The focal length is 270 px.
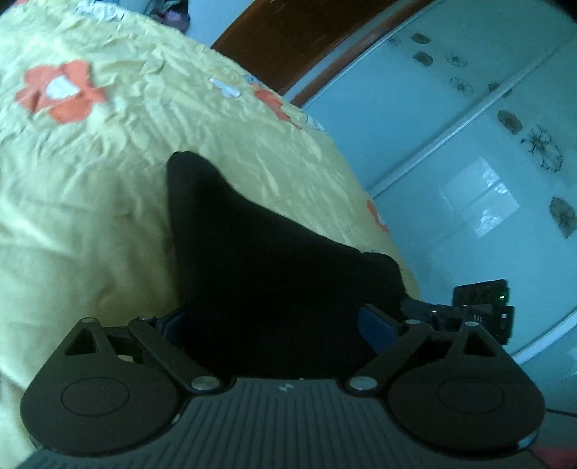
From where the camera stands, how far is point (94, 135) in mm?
128

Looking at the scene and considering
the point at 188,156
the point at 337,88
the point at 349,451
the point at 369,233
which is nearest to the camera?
the point at 349,451

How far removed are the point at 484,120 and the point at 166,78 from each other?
3.330 feet

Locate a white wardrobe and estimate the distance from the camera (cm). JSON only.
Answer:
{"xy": [487, 162], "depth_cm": 68.7}

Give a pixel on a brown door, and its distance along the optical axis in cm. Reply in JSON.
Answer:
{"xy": [296, 40], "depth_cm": 176.5}

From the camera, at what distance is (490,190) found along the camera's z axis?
2.207 ft

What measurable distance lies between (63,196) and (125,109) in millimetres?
102

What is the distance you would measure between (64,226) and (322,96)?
145.9 centimetres

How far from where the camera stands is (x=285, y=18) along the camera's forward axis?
1.577 m

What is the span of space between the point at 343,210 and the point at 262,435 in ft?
1.074

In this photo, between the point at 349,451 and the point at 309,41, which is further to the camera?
the point at 309,41

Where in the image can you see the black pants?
[260, 260]

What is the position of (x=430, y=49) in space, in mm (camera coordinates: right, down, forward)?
(687, -908, 877)

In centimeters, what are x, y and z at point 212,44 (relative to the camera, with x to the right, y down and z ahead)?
(-58.8, -160.6, 167.5)

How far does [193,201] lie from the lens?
15.7 centimetres

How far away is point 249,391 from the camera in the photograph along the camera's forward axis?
0.058m

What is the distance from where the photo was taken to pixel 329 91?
1263mm

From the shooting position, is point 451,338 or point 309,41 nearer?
point 451,338

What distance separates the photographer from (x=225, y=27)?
1581mm

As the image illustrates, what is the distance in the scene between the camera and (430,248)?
796mm

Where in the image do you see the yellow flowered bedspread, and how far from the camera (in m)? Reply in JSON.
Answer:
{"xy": [90, 173], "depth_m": 0.116}
